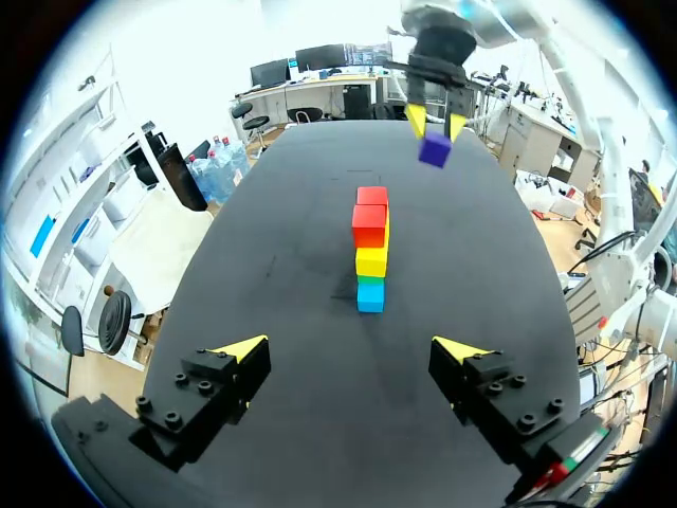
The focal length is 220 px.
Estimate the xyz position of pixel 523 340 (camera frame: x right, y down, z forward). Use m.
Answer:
(0.238, 0.111, 0.220)

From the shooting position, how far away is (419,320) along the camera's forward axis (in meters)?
0.260

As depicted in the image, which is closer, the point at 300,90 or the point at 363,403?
the point at 363,403

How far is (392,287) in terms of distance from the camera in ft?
0.955

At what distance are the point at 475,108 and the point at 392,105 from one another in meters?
1.034

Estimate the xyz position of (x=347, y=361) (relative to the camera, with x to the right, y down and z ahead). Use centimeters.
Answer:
(-0.2, 11.8, 23.7)

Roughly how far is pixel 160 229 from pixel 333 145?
3.396 feet

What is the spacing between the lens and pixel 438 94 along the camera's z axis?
2.085 metres

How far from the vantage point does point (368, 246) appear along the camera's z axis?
21.2 cm

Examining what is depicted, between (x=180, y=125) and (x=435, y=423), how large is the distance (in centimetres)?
271.3

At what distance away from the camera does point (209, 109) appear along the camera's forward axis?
177.7 centimetres

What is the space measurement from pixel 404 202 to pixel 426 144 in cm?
19.5

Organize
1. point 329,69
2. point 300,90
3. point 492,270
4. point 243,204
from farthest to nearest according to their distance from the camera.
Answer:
point 300,90, point 329,69, point 243,204, point 492,270

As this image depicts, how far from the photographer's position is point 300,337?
0.846ft

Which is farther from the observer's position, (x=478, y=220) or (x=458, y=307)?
(x=478, y=220)

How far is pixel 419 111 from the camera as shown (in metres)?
0.198

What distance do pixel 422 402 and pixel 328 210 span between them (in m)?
0.336

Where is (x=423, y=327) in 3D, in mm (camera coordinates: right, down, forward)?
(92, 84, 254)

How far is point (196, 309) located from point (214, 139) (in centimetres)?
219.9

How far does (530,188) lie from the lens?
1316mm

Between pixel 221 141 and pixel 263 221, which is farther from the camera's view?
pixel 221 141

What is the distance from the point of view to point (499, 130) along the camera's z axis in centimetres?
160.9

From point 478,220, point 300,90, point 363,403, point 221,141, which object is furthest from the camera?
point 300,90
